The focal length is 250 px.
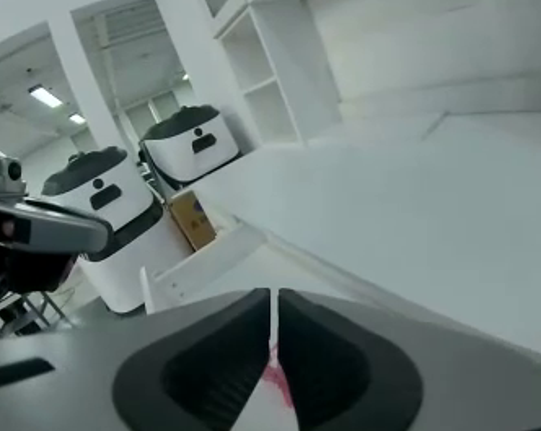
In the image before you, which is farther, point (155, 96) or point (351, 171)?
point (155, 96)

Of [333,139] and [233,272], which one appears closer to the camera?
[233,272]

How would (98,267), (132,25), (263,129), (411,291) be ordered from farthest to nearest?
1. (132,25)
2. (98,267)
3. (263,129)
4. (411,291)

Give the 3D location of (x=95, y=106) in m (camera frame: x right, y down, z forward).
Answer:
(-1.483, -0.856, 1.670)

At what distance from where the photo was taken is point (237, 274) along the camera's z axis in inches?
23.19

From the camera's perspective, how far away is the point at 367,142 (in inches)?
24.45

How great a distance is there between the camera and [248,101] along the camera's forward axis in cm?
93.6

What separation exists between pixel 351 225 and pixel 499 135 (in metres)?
0.38

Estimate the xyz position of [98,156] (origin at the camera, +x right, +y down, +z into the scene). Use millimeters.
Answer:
(-907, -277, 1117)

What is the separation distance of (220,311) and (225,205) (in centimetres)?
54.3

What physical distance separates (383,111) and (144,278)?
0.83 m

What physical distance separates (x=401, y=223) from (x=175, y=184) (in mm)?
1407

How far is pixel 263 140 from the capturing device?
102.2 cm

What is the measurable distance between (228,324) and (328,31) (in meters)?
0.95

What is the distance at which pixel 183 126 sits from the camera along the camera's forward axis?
1.37 metres

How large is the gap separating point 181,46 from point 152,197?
1368 mm

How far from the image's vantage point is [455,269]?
0.23m

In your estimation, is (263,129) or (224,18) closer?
(224,18)

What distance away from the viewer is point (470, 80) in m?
0.47

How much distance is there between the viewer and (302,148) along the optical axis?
79.7 cm

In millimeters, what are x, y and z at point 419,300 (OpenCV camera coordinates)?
(148, 90, 227)

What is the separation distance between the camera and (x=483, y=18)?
0.35 meters

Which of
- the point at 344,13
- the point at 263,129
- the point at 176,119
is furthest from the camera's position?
the point at 176,119
